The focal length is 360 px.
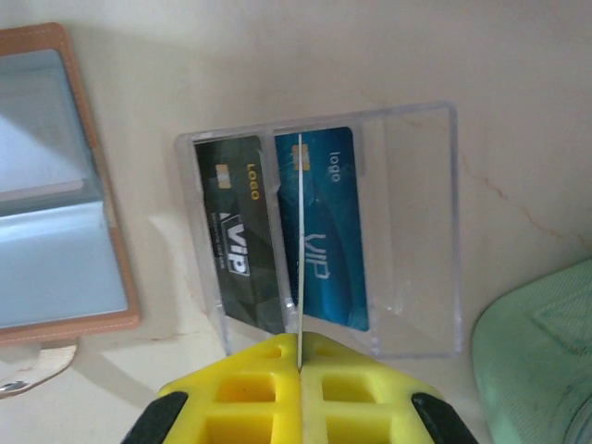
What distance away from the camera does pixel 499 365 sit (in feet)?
0.619

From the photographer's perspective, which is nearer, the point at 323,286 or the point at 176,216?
the point at 323,286

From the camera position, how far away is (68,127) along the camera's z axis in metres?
0.176

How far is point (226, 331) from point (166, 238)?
0.064 m

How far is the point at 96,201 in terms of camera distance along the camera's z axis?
0.612 feet

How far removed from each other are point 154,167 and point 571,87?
22.0 centimetres

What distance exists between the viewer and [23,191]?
180 millimetres

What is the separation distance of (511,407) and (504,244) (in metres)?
0.084

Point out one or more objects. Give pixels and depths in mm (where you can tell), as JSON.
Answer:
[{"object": "held card", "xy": [300, 240], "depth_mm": 157}, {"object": "clear box", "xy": [416, 231]}]

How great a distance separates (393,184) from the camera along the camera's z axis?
195mm

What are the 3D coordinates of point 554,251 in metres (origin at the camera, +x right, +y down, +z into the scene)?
(0.149, 0.017, 0.206)

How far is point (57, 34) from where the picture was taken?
17.0 centimetres

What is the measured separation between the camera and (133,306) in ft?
0.671

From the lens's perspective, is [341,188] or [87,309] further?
[87,309]

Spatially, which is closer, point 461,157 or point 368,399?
point 368,399

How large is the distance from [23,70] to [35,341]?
5.74 inches

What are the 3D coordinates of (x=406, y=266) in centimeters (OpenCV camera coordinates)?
(6.4, 2.5, 20.5)

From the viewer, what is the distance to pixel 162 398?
6.2cm
